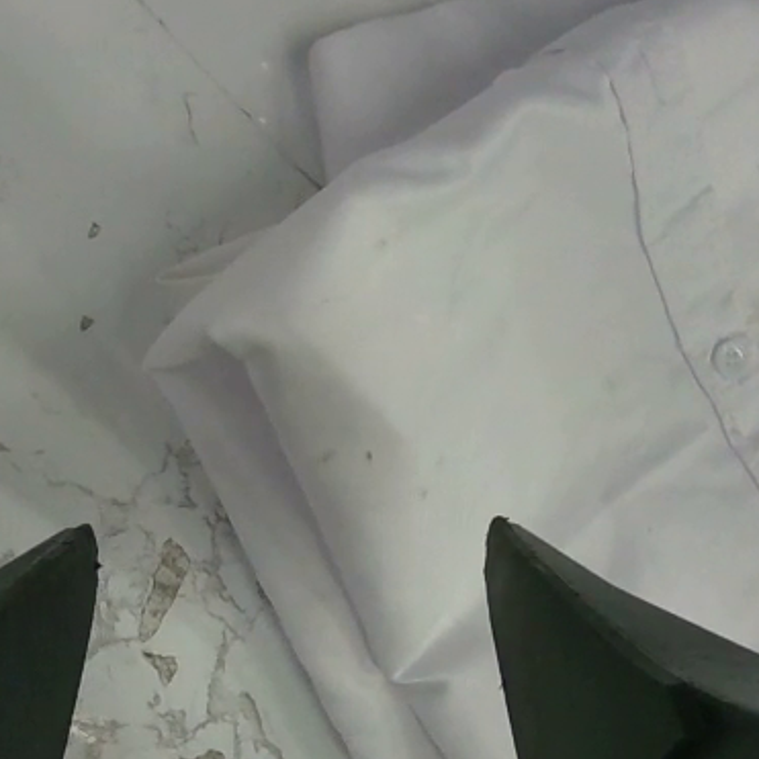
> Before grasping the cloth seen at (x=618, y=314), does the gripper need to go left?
No
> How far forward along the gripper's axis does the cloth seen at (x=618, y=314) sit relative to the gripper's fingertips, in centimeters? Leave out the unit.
8.7
